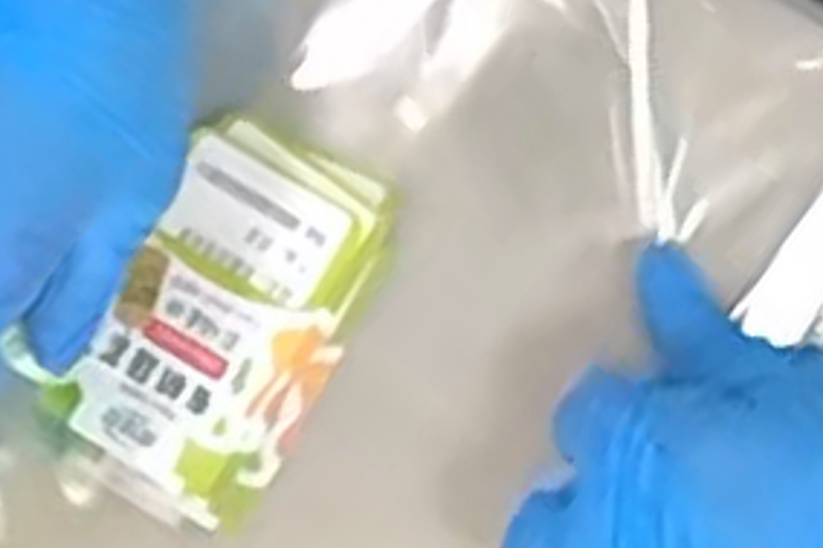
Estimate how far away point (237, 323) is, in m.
0.429
